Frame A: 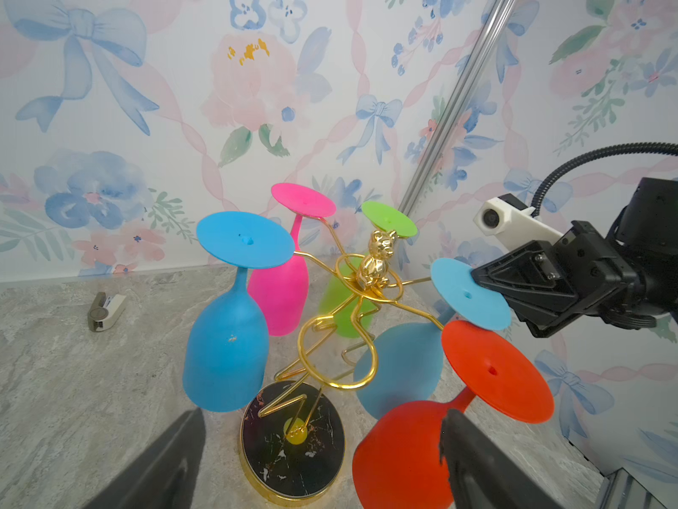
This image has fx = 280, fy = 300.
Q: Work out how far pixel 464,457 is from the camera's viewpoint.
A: Around 3.2 inches
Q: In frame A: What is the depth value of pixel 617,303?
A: Around 10.5 inches
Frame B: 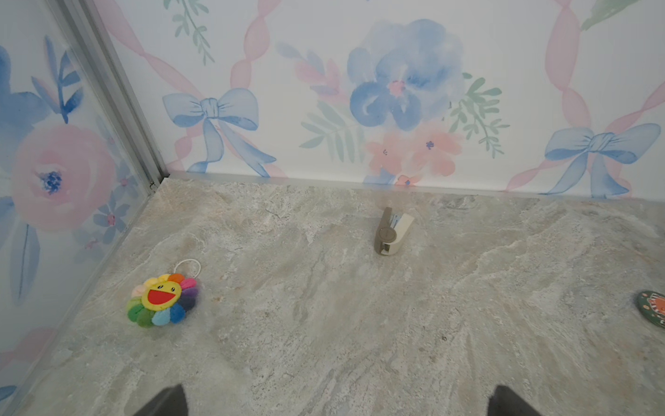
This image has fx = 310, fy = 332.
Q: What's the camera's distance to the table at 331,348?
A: Around 12.9 inches
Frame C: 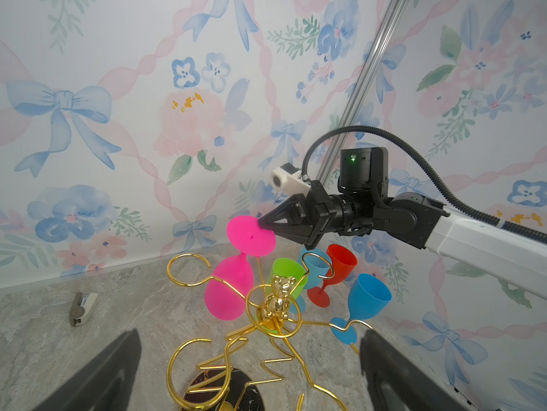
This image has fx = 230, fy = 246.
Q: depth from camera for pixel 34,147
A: Around 14.6 inches
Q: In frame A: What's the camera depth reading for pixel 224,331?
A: Around 9.5 inches
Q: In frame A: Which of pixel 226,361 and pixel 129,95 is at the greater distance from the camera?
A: Pixel 129,95
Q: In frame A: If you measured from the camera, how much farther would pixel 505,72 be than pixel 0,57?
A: Around 15.8 inches
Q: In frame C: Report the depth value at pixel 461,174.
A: Around 25.8 inches
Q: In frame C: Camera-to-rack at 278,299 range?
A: Around 9.8 inches
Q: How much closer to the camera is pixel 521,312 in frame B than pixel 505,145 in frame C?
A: 9.5 inches
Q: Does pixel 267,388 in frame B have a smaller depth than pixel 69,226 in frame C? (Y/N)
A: Y
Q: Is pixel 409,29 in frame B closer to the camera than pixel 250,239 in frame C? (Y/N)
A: N
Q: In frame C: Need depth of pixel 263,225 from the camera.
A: Around 14.0 inches
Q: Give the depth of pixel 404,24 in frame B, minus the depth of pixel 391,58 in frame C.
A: -15.0 inches
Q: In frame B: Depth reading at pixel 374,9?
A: Around 14.7 inches
